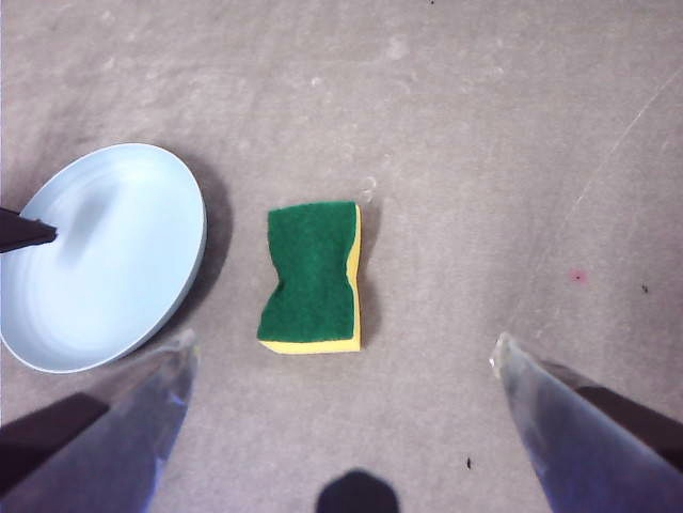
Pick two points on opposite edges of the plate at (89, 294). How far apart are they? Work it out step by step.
True size ≈ 19.5 cm
Edge pixels: (9, 349), (188, 170)
Size in the image = √((188 − 9)² + (349 − 170)²) = 253 px
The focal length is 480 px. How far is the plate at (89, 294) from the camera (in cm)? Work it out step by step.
Depth = focal length × true size ÷ size in the image = 480 × 19.5 ÷ 253 = 37.0 cm
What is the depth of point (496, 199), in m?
0.343
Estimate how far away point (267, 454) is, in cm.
10.2
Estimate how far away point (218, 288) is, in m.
0.381
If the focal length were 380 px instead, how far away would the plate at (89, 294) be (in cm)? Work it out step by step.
Depth = focal length × true size ÷ size in the image = 380 × 19.5 ÷ 253 = 29.3 cm
